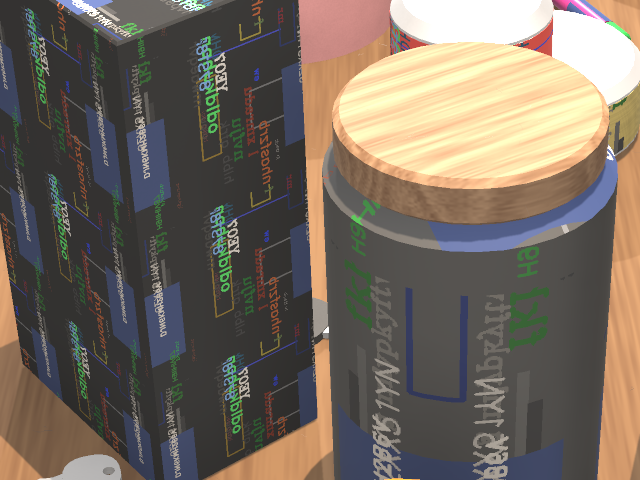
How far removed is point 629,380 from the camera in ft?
2.155

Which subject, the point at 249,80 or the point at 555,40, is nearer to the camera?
the point at 249,80

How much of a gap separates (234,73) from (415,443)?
120 mm

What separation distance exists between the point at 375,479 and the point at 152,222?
0.102m

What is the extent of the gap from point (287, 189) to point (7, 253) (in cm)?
11.6

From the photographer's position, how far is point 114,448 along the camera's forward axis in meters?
0.634

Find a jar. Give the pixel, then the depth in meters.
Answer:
(468,266), 0.507 meters

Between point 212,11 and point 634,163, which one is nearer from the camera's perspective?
point 212,11

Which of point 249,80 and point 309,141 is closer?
point 249,80

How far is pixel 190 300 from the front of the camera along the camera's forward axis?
0.580 meters

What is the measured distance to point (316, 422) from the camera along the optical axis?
644mm

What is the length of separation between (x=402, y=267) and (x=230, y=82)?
81mm

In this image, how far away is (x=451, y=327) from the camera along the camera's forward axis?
520 millimetres

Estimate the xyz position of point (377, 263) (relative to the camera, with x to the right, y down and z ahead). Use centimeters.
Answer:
(1.6, 0.6, 51.9)

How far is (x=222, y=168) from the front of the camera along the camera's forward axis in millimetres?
564

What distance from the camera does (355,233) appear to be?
0.520 meters

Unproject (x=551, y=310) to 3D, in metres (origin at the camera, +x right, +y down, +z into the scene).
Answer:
(0.064, 0.020, 0.522)

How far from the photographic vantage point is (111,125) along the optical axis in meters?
0.539
